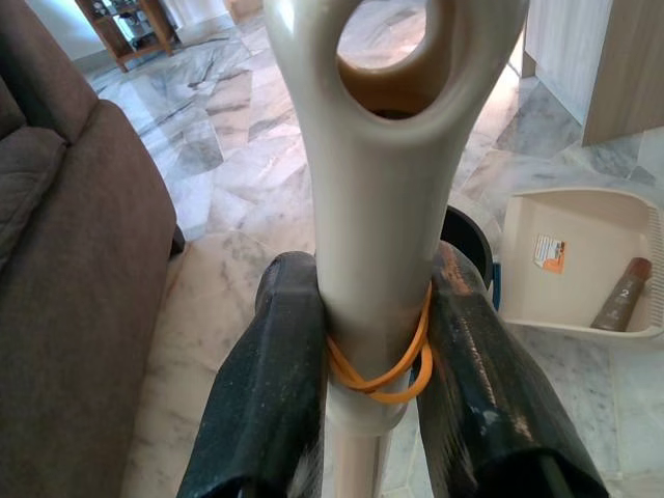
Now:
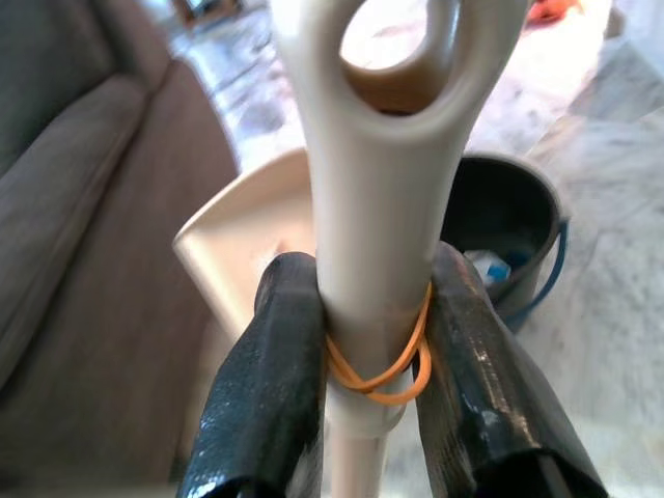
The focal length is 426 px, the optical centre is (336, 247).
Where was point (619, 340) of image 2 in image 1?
[557, 371]
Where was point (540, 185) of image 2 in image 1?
[473, 224]
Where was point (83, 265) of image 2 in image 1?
out of view
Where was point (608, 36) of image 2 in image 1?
[523, 77]
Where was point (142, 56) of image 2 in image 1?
[60, 102]
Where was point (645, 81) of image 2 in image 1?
[559, 118]
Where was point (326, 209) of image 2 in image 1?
moved
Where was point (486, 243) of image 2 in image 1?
hidden
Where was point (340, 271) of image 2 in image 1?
moved
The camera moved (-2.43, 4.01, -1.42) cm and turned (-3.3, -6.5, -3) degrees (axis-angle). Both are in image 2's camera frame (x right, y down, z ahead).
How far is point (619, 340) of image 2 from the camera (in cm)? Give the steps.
In image 1: (557, 371)
Lens distortion: small
With the camera's turn undone = (557, 371) rotated by (3.3, 6.5, 3) degrees = (611, 365)
Shift in y = 365 - 340 = 25 px
Pixels from centre = 365 - 247 = 118 px
Depth = (focal length × move down - pixels from centre × move ahead) / shift = (426 × 4.01 - 118 × (-1.42)) / 25 = (1708.26 - (-167.56)) / 25 = 1875.82 / 25 = 75.0 cm
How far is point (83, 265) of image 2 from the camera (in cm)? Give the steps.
In image 1: out of view, so can't triangulate
Depth ≈ 61.8 cm
